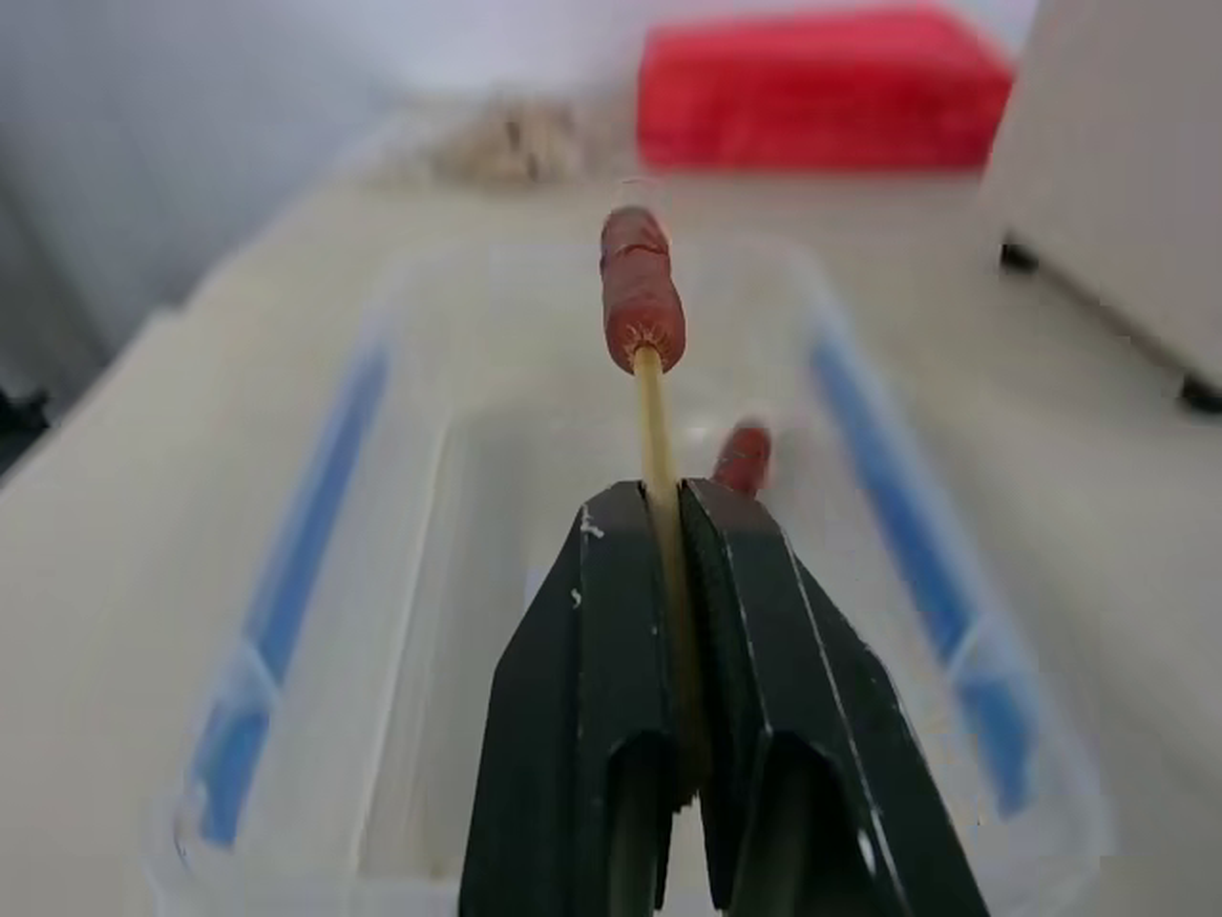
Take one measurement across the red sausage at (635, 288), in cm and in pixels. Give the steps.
Real size ≈ 1.2 cm
Endpoints: (603, 291), (672, 286)
Apparent size = √((672 - 603)² + (291 - 286)²) = 69 px
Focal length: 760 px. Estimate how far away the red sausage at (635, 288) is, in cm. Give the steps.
Depth = focal length × real size / apparent size = 760 × 1.2 / 69 = 13.2 cm
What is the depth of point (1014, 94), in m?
0.350
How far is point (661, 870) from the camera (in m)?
0.063
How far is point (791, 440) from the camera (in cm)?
27.7
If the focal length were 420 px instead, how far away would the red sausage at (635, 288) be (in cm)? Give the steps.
Depth = focal length × real size / apparent size = 420 × 1.2 / 69 = 7.3 cm
